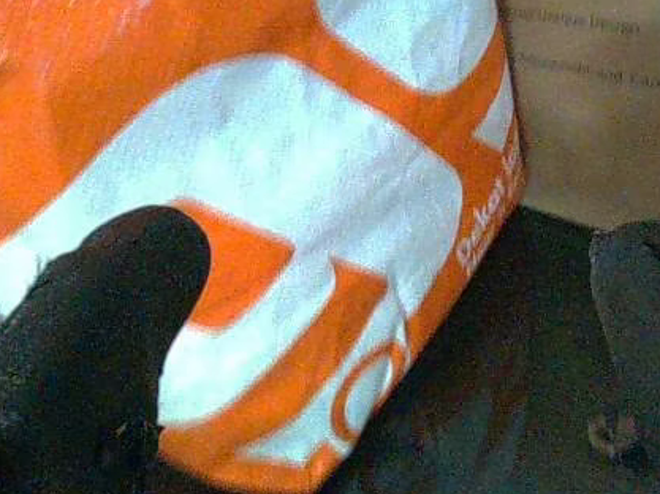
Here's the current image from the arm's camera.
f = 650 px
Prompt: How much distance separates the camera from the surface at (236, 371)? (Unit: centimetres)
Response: 29.3

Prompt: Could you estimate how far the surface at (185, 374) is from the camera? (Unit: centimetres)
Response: 28.5

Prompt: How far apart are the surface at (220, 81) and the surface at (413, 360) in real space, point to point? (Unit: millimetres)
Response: 228

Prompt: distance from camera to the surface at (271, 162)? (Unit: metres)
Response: 0.260

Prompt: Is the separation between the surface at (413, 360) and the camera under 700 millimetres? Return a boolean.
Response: True

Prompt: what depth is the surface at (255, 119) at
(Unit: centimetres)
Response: 25.0

